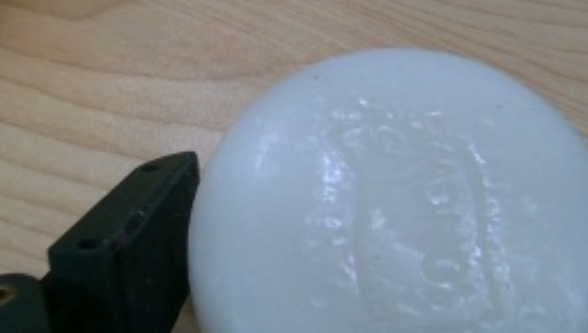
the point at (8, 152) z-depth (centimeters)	12.3
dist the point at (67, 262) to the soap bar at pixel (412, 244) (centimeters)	4.2
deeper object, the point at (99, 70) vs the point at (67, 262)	point at (99, 70)
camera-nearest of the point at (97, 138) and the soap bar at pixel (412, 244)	soap bar at pixel (412, 244)
